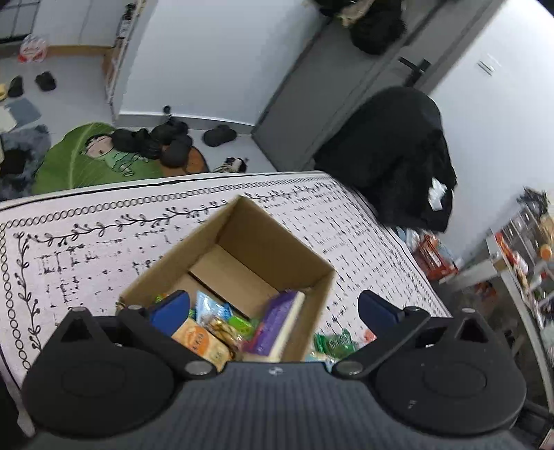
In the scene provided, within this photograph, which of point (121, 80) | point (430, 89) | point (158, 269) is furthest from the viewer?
point (121, 80)

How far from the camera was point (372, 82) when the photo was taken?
41.76 inches

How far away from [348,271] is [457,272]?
1.644 feet

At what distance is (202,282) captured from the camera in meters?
0.306

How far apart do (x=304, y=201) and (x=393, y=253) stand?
27.2 cm

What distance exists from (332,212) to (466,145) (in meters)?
0.780

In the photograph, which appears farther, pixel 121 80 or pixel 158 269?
pixel 121 80

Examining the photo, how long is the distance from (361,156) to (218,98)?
1.030 metres

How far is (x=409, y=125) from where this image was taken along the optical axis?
55.9cm

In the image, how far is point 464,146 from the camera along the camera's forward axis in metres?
0.823

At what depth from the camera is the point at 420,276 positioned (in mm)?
612

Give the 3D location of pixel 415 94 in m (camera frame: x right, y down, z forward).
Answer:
(0.409, -0.396, 0.588)

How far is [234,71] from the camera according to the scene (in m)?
1.198

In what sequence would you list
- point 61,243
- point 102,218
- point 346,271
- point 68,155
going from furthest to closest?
point 68,155, point 346,271, point 102,218, point 61,243

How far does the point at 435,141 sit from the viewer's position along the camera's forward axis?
569mm

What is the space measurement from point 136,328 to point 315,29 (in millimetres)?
1668

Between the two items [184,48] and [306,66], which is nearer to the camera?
[184,48]

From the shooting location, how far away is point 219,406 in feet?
0.150

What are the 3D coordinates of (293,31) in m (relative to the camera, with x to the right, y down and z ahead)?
(0.109, -1.124, 1.124)

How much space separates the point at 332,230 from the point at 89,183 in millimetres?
880

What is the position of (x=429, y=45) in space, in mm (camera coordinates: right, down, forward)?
(729, -871, 800)

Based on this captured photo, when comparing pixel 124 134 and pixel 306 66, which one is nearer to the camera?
pixel 124 134

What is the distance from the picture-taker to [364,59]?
1.056m
